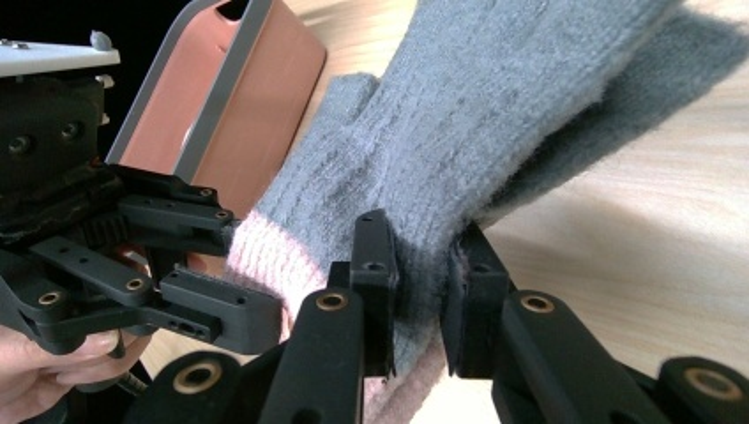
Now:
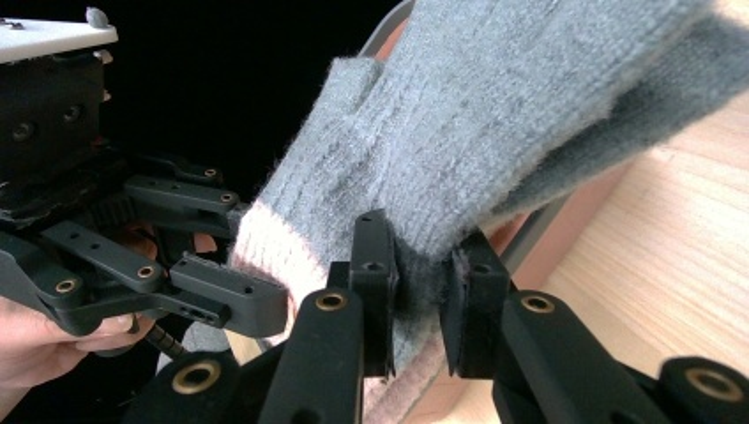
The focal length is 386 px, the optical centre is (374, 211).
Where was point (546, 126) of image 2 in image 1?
moved
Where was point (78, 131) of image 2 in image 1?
moved
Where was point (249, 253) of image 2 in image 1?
moved
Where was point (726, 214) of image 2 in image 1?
[360, 67]
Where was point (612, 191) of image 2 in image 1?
[317, 84]
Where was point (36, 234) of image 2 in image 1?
moved
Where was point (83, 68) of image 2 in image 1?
moved
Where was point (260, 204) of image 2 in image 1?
moved
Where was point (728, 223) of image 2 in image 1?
[361, 71]
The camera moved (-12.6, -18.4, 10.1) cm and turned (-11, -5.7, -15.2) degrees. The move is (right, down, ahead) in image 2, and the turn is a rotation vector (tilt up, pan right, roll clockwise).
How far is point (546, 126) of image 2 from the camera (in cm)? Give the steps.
In image 1: it moved, so can't triangulate
Estimated depth ≈ 7.6 cm
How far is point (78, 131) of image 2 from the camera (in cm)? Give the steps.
In image 1: it moved, so can't triangulate
Estimated depth ≈ 16.1 cm
